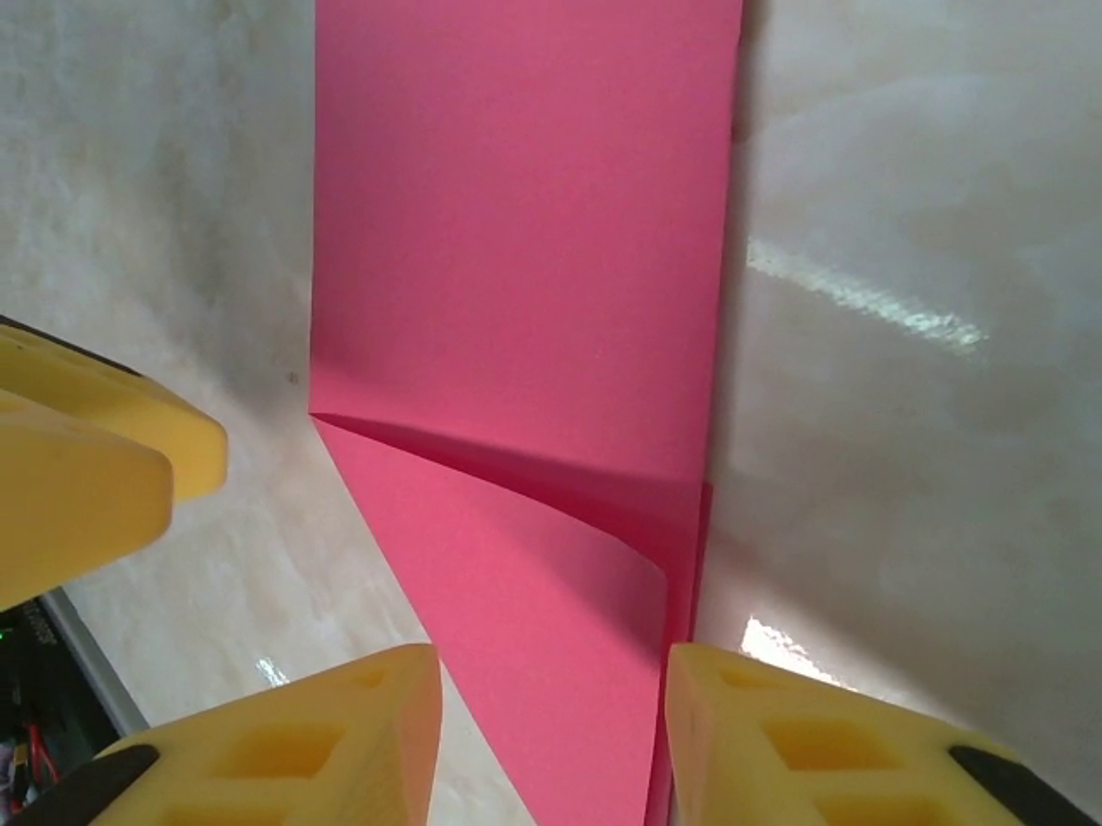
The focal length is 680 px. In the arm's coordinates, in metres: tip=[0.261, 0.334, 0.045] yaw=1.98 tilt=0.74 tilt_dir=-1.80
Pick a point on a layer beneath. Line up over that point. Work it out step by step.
Layer beneath: at (651, 515)
Where the gripper would land: (668, 611)
Error right in the picture: about -0.003 m
Error up in the picture: about 0.016 m
Picture right, in the arm's axes = (cos(yaw), sin(yaw)) = (cos(1.98), sin(1.98)) = (-0.398, 0.917)
Picture up, in the arm's axes = (-sin(yaw), cos(yaw)) = (-0.917, -0.398)
Move = error right * picture right + error up * picture up = -0.003 * (-0.398, 0.917) + 0.016 * (-0.917, -0.398) = (-0.013, -0.009) m
New position = tip + move = (0.261, 0.334) + (-0.013, -0.009) = (0.248, 0.325) m
Distance to move = sqrt((-0.013)^2 + (-0.009)^2) = 0.016 m
Lined up before the move (within 0.02 m)? 0.016 < 0.02, so yes
